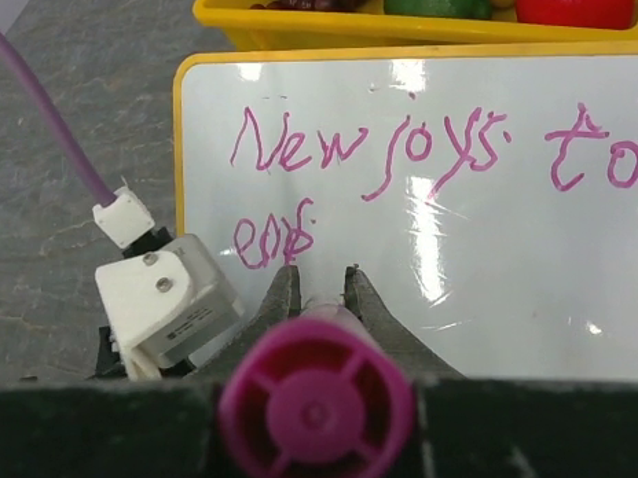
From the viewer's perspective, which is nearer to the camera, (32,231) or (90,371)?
(90,371)

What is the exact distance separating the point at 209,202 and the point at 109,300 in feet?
0.41

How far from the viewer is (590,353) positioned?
9.27 inches

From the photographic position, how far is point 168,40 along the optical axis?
22.70 inches

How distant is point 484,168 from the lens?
0.817ft

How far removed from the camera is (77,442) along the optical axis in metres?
0.04

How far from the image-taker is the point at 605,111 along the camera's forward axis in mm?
223

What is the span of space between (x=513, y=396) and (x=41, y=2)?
2.806 ft

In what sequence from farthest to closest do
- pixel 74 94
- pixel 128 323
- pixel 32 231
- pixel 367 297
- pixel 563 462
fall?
pixel 74 94
pixel 32 231
pixel 128 323
pixel 367 297
pixel 563 462

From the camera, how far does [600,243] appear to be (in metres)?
0.23

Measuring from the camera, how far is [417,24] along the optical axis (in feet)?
1.22

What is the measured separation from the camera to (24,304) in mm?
483

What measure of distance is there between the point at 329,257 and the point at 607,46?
0.17 metres

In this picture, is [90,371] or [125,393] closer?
[125,393]

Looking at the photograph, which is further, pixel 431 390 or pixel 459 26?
pixel 459 26

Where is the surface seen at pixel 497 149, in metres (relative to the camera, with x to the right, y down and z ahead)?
(0.083, -0.042, 0.245)

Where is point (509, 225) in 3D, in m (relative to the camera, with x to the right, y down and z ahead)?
(0.089, -0.006, 0.248)

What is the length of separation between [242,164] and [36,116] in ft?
1.36

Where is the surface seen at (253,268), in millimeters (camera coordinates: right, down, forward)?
(-38, 17, 318)

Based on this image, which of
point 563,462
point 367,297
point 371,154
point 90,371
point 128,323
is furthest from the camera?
point 90,371

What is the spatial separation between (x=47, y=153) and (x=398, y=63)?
1.469 ft

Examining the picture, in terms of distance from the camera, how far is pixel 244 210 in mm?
315
